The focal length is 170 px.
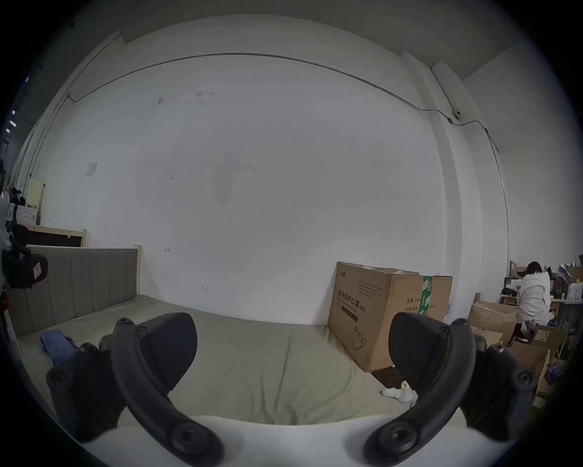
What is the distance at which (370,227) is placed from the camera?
1.31 m

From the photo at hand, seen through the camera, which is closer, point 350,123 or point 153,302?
point 153,302

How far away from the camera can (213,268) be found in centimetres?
110.6

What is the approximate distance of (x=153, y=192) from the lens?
106.0cm

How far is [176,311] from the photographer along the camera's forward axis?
3.037ft

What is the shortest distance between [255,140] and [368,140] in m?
1.04

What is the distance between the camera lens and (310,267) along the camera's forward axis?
121.3 cm

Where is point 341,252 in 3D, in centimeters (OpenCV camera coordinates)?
(37.9, 13.7, 125.6)

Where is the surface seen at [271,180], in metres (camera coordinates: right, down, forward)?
(-0.147, -0.385, 1.210)

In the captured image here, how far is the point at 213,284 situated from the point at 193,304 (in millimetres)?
232

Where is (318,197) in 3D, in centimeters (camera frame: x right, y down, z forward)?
(19.9, -26.8, 125.4)

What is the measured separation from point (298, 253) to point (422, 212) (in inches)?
53.10

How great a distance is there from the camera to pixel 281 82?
1300mm

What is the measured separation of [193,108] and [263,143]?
0.83 metres

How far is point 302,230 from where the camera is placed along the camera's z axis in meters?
1.22

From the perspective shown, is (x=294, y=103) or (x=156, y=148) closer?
(x=156, y=148)

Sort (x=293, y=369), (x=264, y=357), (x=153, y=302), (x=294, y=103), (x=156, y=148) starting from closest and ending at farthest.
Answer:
1. (x=293, y=369)
2. (x=264, y=357)
3. (x=153, y=302)
4. (x=156, y=148)
5. (x=294, y=103)

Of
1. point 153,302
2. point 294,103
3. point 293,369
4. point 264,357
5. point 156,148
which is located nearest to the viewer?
point 293,369

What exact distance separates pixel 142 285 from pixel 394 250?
83.61 inches

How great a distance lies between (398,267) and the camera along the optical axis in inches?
52.57

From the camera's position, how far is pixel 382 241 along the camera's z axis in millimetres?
1318

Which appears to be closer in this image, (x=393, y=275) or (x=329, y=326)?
(x=393, y=275)

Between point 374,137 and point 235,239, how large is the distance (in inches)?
61.59
